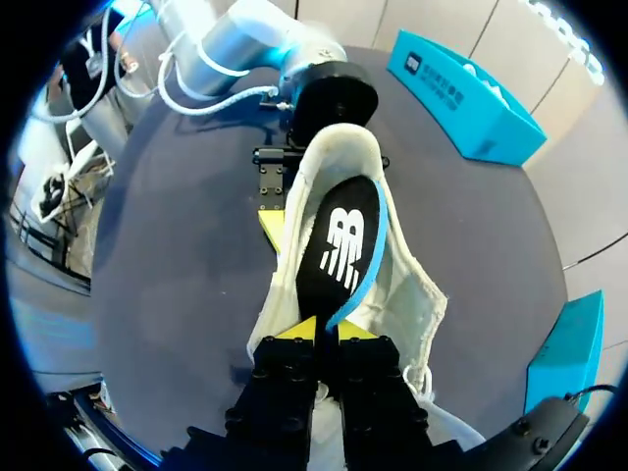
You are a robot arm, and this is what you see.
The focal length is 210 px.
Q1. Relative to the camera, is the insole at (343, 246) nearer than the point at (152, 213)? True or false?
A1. True

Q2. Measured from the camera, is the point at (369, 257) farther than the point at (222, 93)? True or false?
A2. False

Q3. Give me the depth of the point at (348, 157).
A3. 4.4 inches

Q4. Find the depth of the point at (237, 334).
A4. 6.5 inches

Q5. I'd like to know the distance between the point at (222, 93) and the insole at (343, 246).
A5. 12.1 inches

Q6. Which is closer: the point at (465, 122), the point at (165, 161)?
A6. The point at (165, 161)

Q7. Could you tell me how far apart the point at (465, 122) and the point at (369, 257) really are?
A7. 14.0 inches

